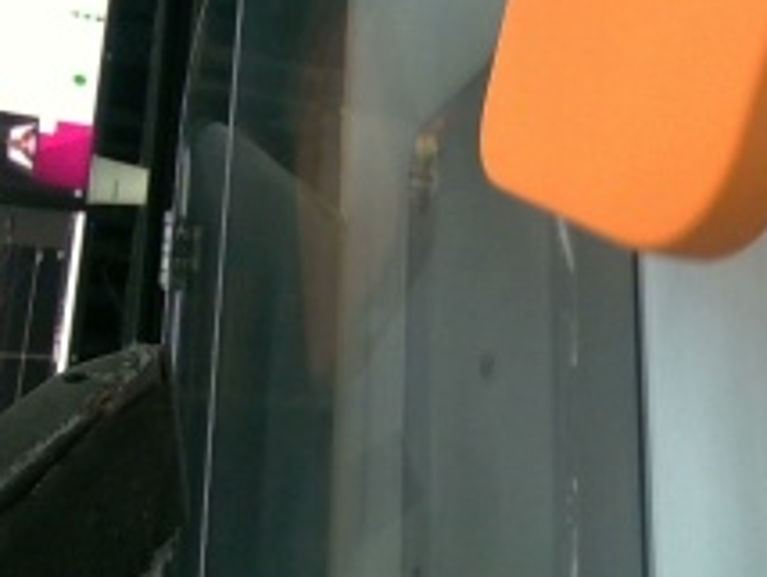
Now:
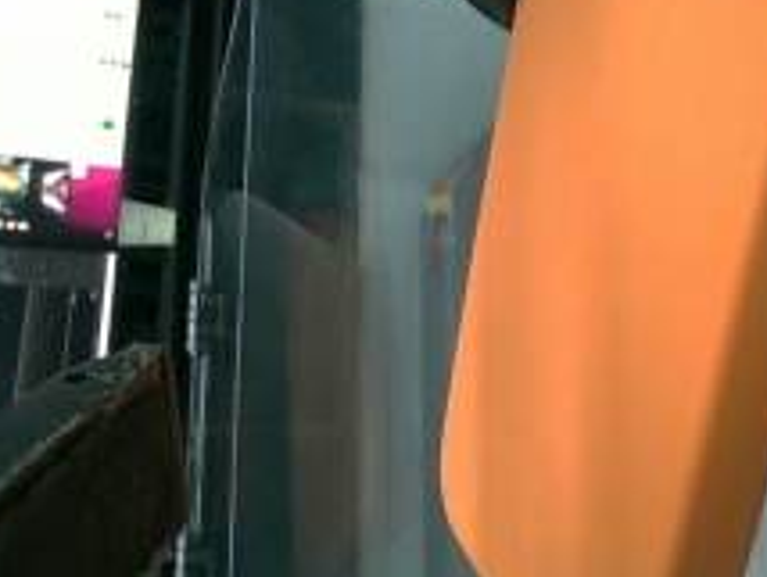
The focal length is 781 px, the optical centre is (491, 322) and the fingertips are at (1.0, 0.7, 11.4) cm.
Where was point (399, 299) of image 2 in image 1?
[382, 252]
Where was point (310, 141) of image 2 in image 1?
[295, 81]
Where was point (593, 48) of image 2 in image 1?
out of view
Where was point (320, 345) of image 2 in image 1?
[300, 292]
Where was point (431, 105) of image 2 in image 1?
[425, 33]
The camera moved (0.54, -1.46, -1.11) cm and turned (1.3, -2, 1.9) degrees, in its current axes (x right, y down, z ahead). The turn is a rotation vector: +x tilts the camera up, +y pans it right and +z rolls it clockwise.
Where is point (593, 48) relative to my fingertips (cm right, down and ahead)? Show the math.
Match in image 1: out of view, so can't triangulate
Depth ≈ 9.4 cm
Right of the camera = (x − centre x) × depth ÷ focal length = (593 − 491) × 9.4 ÷ 781 = 1.2 cm
Down from the camera = (y − centre y) × depth ÷ focal length = (48 − 322) × 9.4 ÷ 781 = -3.3 cm
From the fingertips = (right, down, depth) − fingertips = (1.2, -3.3, 9.4) − (1.0, 0.7, 11.4) = (0.2, -4.0, -2.0) cm
Between the fingers? no
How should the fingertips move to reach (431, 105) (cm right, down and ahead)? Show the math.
Match in image 1: (425, 33)
Lens distortion: small
Without the rotation = (425, 33) rotated by (-1.3, 2, -1.9) degrees = (444, 56)
Shift in y = 56 − 105 = -49 px
Pixels from centre = 56 − 322 = -266 px
Depth = (focal length × move down − pixels from centre × move ahead) ÷ shift = (781 × (-1.46) − (-266) × (-1.11)) ÷ (-49) = (-1140.26 − 295.26) ÷ (-49) = -1435.52 ÷ (-49) = 29.3 cm
Right of the camera = (x − centre x) × depth ÷ focal length = (431 − 491) × 29.3 ÷ 781 = -2.3 cm
Down from the camera = (y − centre y) × depth ÷ focal length = (105 − 322) × 29.3 ÷ 781 = -8.1 cm
From the fingertips = (right, down, depth) − fingertips = (-2.3, -8.1, 29.3) − (1.0, 0.7, 11.4) = (-3.3, -8.8, 17.9) cm
Between the fingers? no
